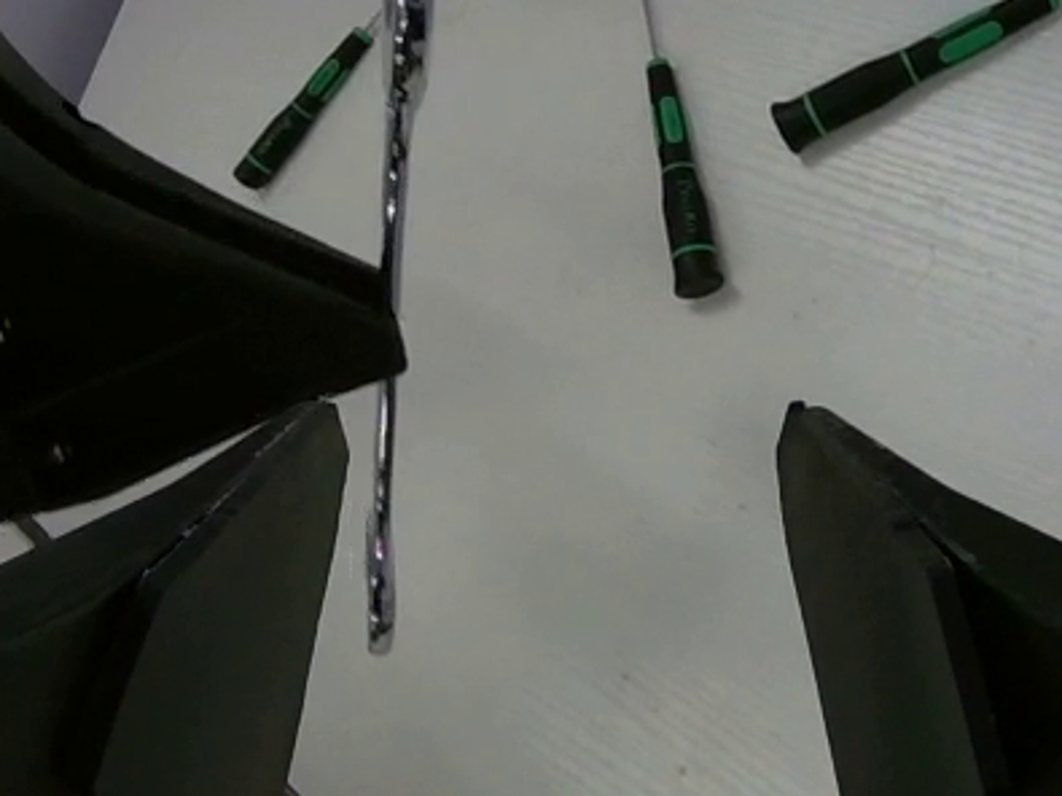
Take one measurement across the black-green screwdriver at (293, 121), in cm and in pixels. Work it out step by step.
Real size ≈ 10.8 cm
Opposite edges: (245, 184), (379, 12)
Apparent size = √((379 - 245)² + (184 - 12)²) = 218 px
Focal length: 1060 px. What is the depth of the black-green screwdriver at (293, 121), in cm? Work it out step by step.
Depth = focal length · real size / apparent size = 1060 · 10.8 / 218 = 52.5 cm
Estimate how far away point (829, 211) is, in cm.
36.5
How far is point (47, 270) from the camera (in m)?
0.193
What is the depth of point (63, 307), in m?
0.197
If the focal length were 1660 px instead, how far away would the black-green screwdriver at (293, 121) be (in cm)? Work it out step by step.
Depth = focal length · real size / apparent size = 1660 · 10.8 / 218 = 82.2 cm
